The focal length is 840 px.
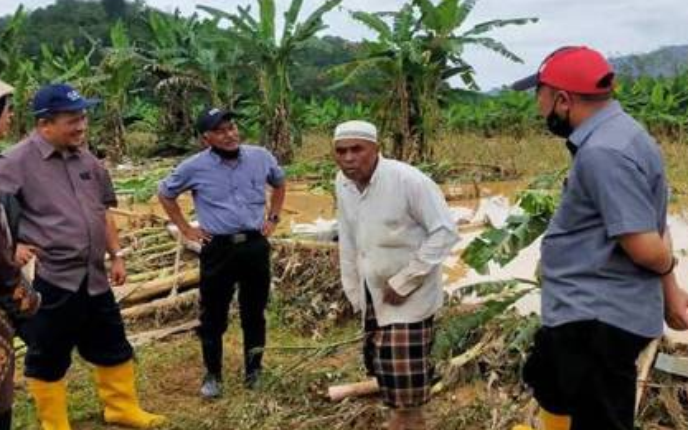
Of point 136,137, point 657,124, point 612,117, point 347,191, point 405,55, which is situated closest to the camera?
point 612,117

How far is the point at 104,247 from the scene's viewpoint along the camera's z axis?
4080 millimetres

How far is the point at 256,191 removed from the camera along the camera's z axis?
4741 mm

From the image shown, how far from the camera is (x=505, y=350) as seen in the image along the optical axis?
4433 millimetres

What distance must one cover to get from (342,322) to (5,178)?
2.78 meters

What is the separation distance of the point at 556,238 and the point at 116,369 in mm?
2533

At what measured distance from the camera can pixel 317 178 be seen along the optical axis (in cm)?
1358

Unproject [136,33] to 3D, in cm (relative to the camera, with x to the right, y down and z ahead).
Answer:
(-539, -470, 2177)

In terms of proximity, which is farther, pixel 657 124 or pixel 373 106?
pixel 657 124

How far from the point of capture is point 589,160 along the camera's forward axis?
2.53m

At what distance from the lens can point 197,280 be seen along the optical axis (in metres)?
6.61

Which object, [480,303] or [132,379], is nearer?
[132,379]

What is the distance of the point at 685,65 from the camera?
23069 millimetres

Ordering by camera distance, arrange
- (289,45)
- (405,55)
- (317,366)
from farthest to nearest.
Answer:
1. (289,45)
2. (405,55)
3. (317,366)

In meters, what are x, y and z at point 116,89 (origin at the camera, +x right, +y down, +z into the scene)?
(-4.61, -2.53, 16.95)

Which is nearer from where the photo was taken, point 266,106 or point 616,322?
point 616,322

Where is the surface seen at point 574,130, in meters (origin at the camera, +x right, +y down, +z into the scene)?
(0.73, -0.27, 2.67)

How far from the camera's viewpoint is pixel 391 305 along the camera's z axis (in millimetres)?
3595

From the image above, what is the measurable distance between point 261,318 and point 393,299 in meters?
1.52

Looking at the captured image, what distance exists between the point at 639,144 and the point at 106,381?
2.99 meters

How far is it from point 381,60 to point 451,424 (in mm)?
8701

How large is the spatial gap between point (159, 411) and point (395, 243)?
1936 millimetres

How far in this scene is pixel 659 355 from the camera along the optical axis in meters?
4.10
